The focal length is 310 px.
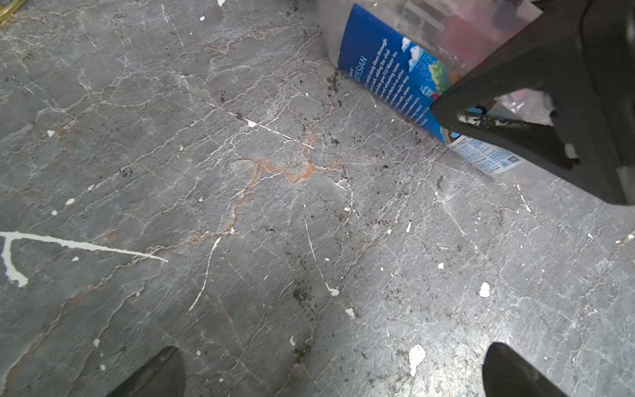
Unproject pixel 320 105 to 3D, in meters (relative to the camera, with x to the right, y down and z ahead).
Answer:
(0.002, -0.051, 0.179)

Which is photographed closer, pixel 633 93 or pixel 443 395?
pixel 633 93

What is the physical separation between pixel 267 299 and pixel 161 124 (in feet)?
0.33

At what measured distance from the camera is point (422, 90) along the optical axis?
0.15m

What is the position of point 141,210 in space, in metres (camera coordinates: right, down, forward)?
(-0.083, 0.005, 0.152)

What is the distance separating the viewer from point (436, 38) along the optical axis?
13.4cm

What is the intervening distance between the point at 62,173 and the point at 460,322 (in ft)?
0.68

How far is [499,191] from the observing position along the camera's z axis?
0.18 m

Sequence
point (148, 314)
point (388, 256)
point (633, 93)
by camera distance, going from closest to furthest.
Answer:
point (633, 93)
point (148, 314)
point (388, 256)

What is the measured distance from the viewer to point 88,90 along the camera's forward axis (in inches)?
6.42

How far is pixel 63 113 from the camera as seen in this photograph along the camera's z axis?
158mm

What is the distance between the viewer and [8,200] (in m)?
0.15

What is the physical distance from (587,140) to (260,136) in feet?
0.47

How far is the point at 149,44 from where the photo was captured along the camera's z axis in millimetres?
174

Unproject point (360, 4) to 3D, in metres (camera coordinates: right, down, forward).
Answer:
(0.020, -0.085, 0.141)

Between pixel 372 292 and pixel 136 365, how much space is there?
10.8 cm

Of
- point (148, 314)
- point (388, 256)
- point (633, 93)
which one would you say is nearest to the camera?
point (633, 93)

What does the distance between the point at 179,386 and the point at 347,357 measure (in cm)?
7.6

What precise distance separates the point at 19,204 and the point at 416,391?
19.9cm

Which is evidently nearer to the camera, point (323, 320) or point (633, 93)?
point (633, 93)

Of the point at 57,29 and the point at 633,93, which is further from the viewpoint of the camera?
the point at 57,29

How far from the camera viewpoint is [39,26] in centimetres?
16.8

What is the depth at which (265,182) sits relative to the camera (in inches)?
6.43
